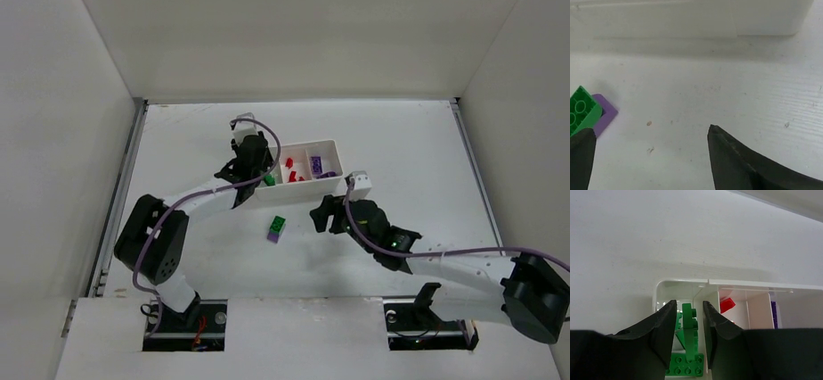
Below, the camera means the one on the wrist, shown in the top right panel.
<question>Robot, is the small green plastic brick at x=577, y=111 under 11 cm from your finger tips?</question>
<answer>No</answer>
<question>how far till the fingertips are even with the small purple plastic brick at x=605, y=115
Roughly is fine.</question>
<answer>About 3 in along the axis.</answer>
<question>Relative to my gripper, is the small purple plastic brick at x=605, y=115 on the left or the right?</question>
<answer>The small purple plastic brick at x=605, y=115? left.</answer>
